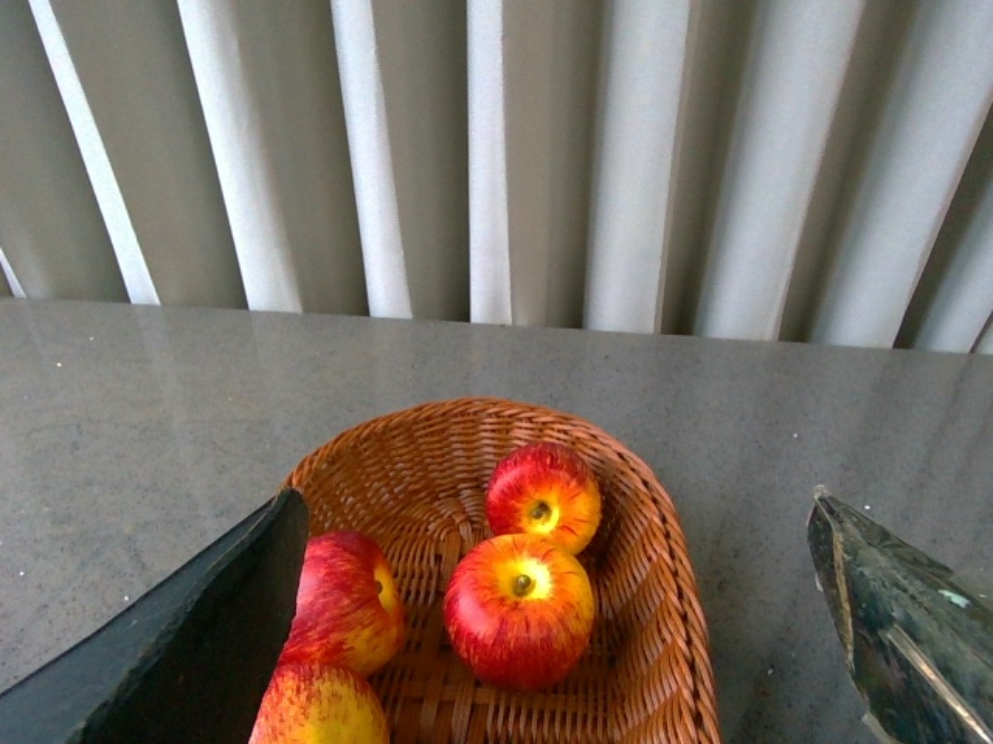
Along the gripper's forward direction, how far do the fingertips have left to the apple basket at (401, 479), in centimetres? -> 25.7 centimetres
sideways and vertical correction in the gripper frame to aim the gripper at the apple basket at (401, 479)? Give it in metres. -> Left by 0.073 metres, down by 0.201 metres
